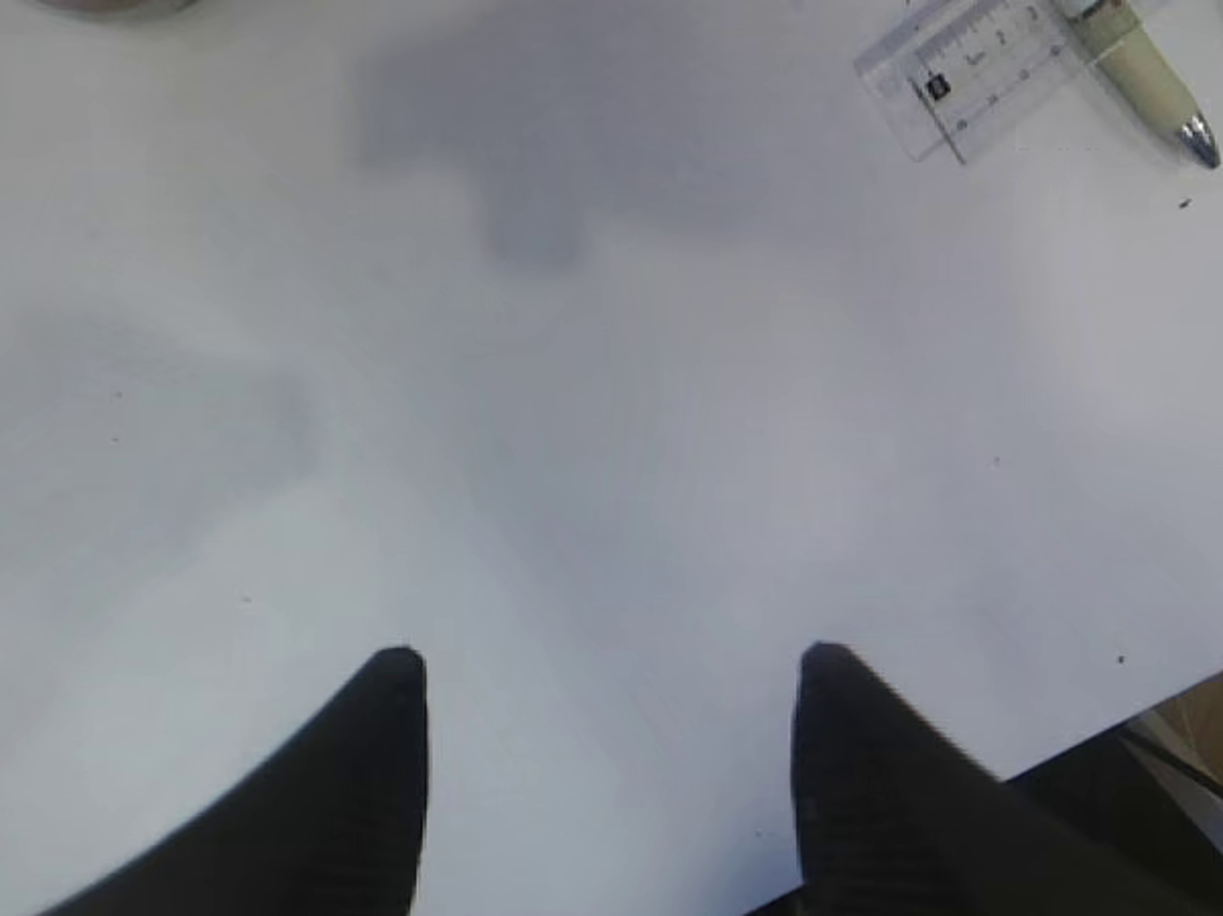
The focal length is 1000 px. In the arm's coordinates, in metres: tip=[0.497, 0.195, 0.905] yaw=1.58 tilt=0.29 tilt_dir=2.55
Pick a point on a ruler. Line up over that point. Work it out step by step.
Ruler: at (966, 70)
Going straight down, the gripper lands at: (516, 512)
Gap right in the picture ≈ 0.113 m
Gap up in the picture ≈ 0.111 m
Picture right, in the arm's axes = (cos(yaw), sin(yaw)) = (cos(1.58), sin(1.58)) = (-0.009, 1.000)
Picture up, in the arm's axes = (-sin(yaw), cos(yaw)) = (-1.000, -0.009)
Move = gap right × picture right + gap up × picture up = 0.113 × (-0.009, 1.000) + 0.111 × (-1.000, -0.009) = (-0.112, 0.112) m
Goal = tip + move = (0.497, 0.195) + (-0.112, 0.112) = (0.385, 0.307) m
Length of the move = √((-0.112)² + 0.112²) = 0.158 m
Lined up already (within 0.02 m)? 0.158 ≥ 0.02, so no
